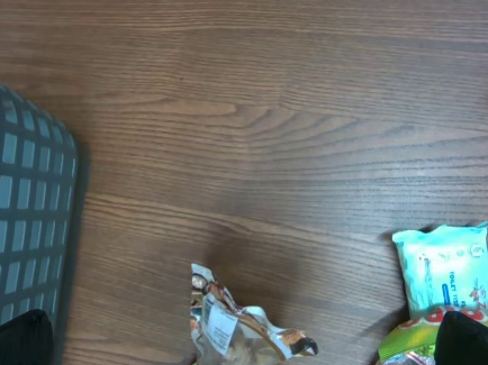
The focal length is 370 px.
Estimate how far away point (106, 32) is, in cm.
43.7
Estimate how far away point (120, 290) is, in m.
0.416
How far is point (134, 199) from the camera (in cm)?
41.8
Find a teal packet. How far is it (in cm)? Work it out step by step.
Position in the image: (443, 254)
Opposite edges: (440, 226), (448, 304)
Span in pixels = √((448 − 440)² + (304 − 226)²) = 78 px
Physical span ≈ 7.1 cm
Distance = focal length × physical span ÷ span in pixels = 370 × 7.1 ÷ 78 = 33.7 cm
